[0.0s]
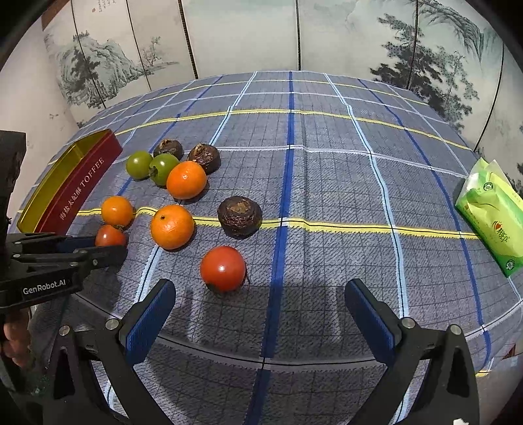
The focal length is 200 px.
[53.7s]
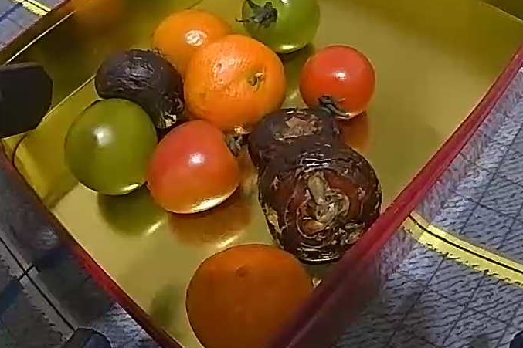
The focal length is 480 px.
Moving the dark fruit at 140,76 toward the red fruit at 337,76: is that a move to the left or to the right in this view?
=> Right.
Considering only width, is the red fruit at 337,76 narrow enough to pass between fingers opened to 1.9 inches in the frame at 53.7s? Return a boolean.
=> True
